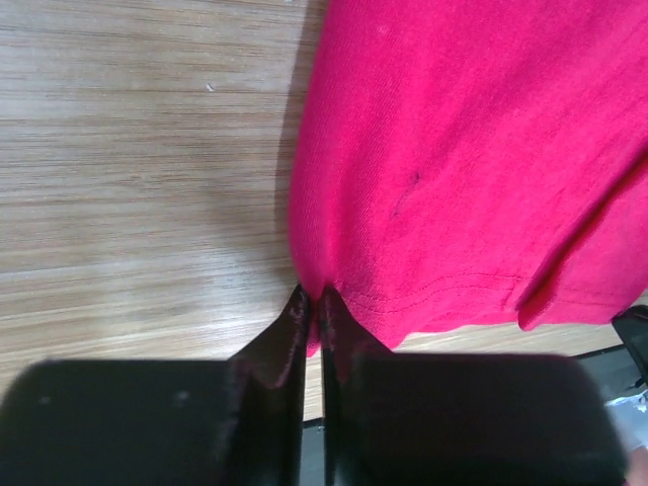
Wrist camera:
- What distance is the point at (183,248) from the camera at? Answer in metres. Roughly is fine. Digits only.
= 0.12
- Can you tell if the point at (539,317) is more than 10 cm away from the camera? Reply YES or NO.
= YES.
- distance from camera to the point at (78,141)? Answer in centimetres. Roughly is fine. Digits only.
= 9
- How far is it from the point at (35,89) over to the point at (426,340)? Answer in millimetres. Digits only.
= 186
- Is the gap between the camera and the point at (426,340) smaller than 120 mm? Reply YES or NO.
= NO.
